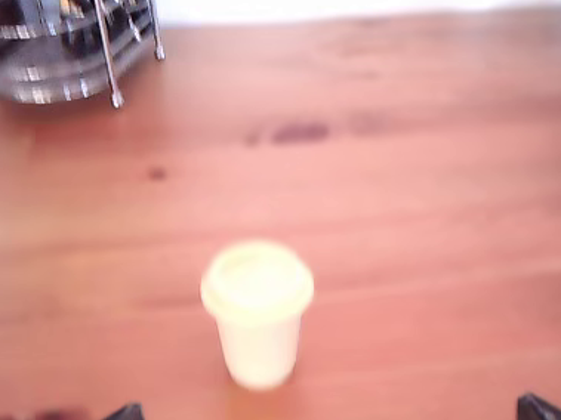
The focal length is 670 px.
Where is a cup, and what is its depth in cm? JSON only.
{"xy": [255, 284], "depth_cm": 21.7}
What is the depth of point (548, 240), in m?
0.312
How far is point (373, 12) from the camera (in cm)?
58.7
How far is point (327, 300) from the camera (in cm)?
27.9
